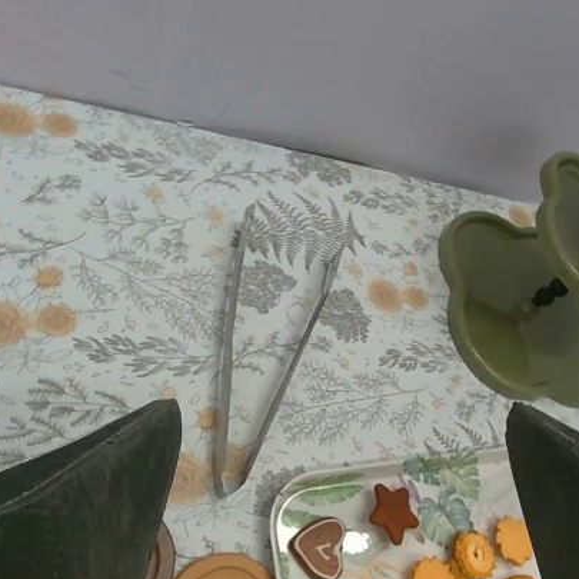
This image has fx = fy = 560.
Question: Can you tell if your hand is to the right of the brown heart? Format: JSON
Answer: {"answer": true}

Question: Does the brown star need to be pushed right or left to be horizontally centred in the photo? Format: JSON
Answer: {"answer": "left"}

